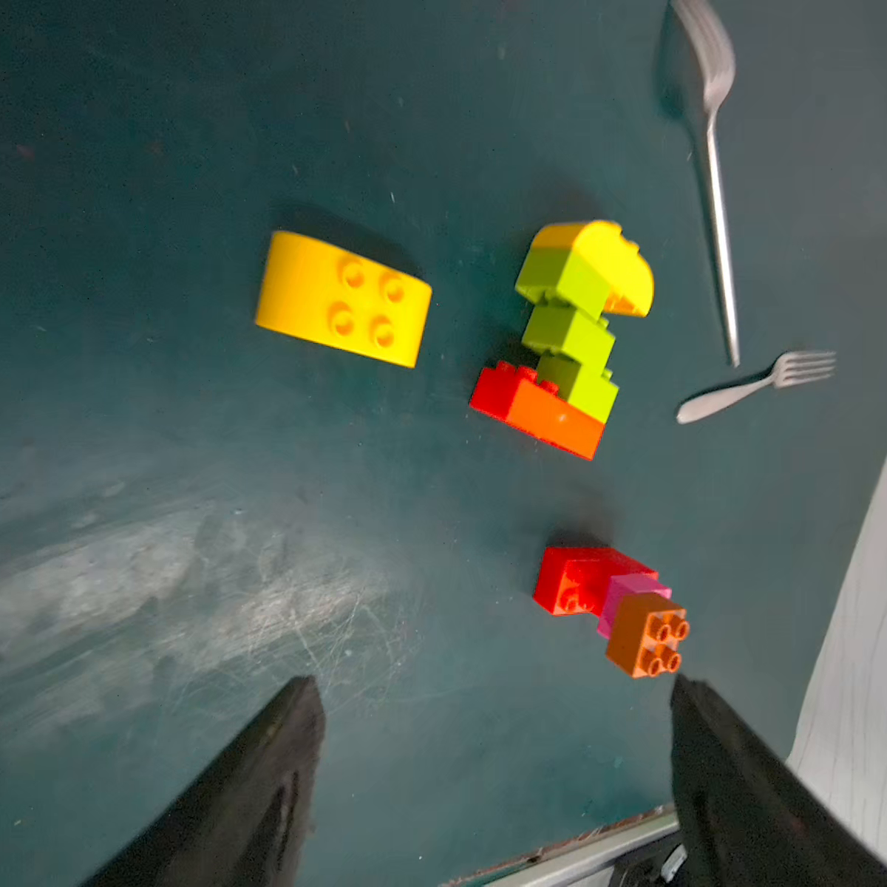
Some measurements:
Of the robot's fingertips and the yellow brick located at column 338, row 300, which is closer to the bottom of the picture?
the robot's fingertips
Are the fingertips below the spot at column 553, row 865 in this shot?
no
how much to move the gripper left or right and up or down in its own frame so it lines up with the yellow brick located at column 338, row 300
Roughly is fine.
left 6cm; up 5cm
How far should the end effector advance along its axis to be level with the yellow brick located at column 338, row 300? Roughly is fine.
11cm
